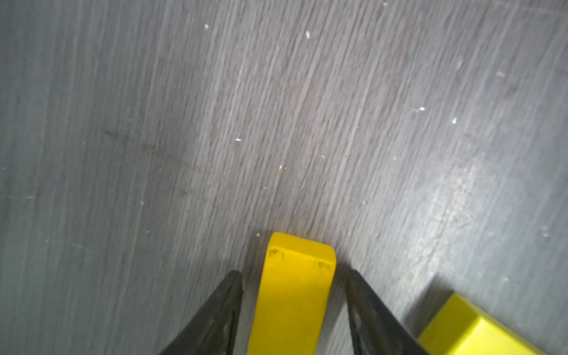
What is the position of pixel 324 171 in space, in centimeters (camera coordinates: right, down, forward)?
(1.6, 0.0, 8.8)

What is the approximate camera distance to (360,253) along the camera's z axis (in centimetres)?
9.0

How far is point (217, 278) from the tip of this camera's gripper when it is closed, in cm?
3.6

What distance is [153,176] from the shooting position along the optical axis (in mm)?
96

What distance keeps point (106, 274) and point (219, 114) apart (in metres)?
0.099

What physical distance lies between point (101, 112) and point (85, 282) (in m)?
0.084

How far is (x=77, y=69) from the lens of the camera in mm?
96

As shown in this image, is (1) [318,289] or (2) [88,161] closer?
(1) [318,289]

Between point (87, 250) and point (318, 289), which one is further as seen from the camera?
point (87, 250)

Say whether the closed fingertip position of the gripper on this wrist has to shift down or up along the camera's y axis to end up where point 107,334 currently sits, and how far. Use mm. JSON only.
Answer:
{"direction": "down", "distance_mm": 32}

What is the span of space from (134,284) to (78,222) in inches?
1.66

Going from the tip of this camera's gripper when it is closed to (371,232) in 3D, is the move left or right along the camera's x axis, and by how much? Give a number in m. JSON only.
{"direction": "right", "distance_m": 0.037}

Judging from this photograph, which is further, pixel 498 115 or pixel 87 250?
pixel 87 250

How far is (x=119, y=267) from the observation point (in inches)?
4.02

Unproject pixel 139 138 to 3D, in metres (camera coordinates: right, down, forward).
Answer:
(-0.072, -0.015, 0.095)

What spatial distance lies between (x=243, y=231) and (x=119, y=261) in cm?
6.9

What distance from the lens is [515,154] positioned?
0.080 m

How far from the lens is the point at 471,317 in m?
0.077

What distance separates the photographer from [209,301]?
0.073 metres

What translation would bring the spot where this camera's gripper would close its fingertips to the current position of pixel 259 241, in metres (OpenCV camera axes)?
(-0.014, -0.019, -0.002)

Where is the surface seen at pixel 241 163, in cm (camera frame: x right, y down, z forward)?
(-2.2, -0.3, 9.2)

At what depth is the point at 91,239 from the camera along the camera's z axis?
102 mm

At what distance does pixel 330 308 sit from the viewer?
3.67 inches

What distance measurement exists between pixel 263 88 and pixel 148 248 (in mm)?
93

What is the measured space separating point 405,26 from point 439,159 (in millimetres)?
53
